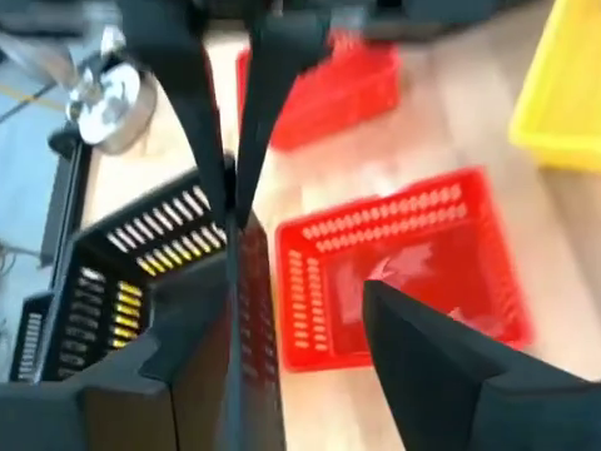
If the yellow basket at [586, 123] gets towed away from the middle of the image, which side goes first, left or right?

Right

If the photo were flipped horizontally, which side would the yellow basket at [586, 123] be on, right or left?

Left

